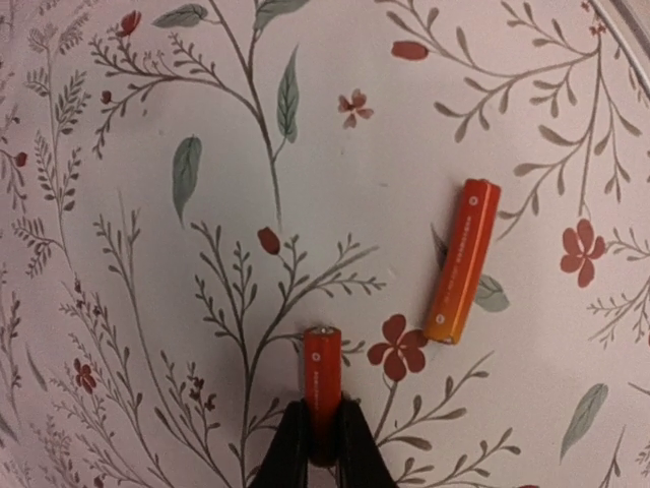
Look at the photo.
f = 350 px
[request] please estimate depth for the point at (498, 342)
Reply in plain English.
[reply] The point at (498, 342) is at a depth of 89 mm.
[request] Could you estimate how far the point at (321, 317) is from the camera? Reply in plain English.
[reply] The point at (321, 317) appears at a camera distance of 96 mm.
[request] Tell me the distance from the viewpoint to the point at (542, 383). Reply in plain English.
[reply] In this image, the depth of the point at (542, 383) is roughly 86 mm.
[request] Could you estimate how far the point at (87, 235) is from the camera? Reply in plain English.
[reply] In camera coordinates, the point at (87, 235) has a depth of 109 mm.
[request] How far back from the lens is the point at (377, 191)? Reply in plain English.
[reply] The point at (377, 191) appears at a camera distance of 93 mm.
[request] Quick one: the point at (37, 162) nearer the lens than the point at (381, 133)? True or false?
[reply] False
